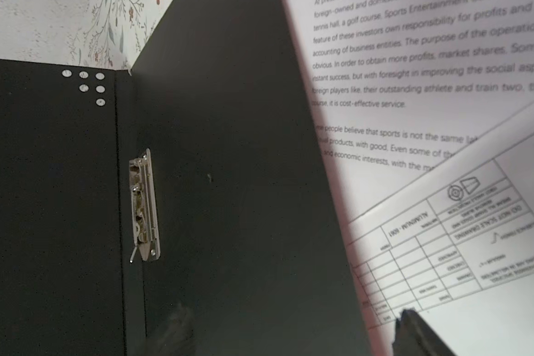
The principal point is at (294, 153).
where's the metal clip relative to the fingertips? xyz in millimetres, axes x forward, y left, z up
(220, 150, -32)
